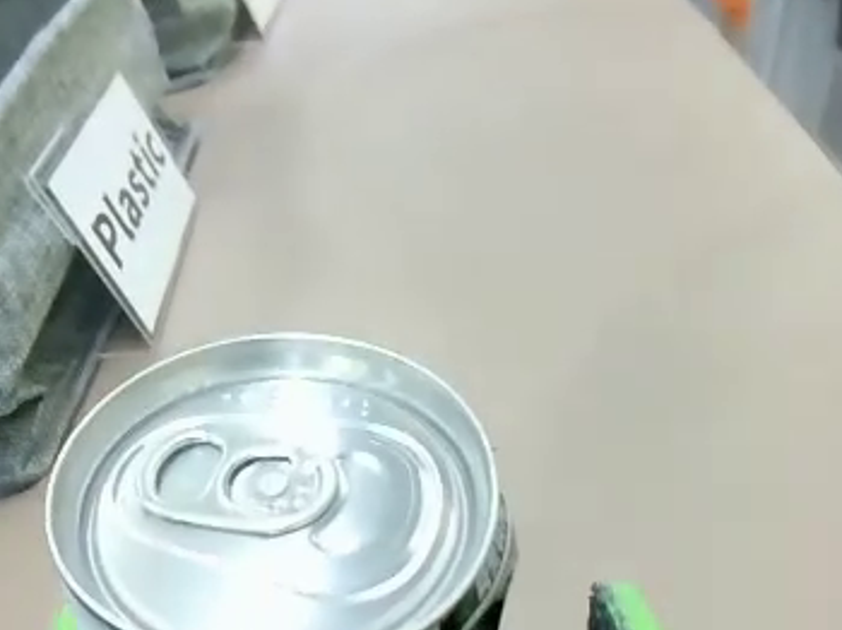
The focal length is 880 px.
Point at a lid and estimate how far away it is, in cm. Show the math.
Location: (275, 501)
Endpoints: (48, 516), (497, 492)
Size in the image = sqrt((497 - 48)^2 + (516 - 492)^2) = 450 px
Real size ≈ 5.5 cm
Distance from the camera = focal length * real size / size in the image = 880 * 5.5 / 450 = 10.8 cm
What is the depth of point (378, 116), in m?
0.48
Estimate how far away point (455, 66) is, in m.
0.53
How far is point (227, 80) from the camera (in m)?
0.55
